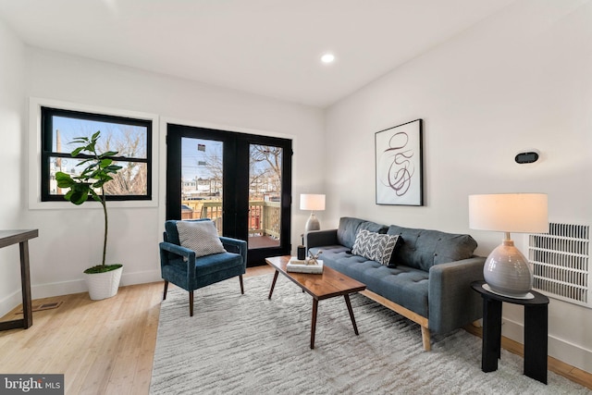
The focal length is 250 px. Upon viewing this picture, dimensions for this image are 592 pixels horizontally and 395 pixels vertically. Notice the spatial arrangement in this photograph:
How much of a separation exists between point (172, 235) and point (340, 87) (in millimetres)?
3024

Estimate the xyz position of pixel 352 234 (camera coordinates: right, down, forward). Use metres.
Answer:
(0.76, 0.49, 3.29)

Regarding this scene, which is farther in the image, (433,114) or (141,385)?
(433,114)

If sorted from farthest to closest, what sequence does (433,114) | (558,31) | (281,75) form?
(281,75)
(433,114)
(558,31)

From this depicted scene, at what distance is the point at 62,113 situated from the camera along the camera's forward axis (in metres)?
2.85

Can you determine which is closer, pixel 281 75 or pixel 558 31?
pixel 558 31

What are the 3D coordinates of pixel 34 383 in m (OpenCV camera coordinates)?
(-1.61, 1.15, 1.52)

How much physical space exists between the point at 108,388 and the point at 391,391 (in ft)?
5.51

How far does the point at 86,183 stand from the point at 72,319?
1.33 metres

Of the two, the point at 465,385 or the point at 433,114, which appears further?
the point at 433,114

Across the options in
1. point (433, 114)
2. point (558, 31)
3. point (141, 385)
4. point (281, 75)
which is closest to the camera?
point (141, 385)

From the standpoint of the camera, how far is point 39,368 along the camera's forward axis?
163cm

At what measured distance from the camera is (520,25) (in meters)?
2.02

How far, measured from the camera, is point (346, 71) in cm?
321

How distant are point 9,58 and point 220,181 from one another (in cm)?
240

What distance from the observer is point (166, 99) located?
10.9 feet

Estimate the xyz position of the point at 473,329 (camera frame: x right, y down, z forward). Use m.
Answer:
(1.54, 1.15, 2.14)

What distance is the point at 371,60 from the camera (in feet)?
9.67

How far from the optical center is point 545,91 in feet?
6.18

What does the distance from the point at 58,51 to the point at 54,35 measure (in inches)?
13.4

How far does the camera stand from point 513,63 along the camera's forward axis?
2.06 m

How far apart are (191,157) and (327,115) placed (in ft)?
8.06

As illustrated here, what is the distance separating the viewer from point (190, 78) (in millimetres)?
3410
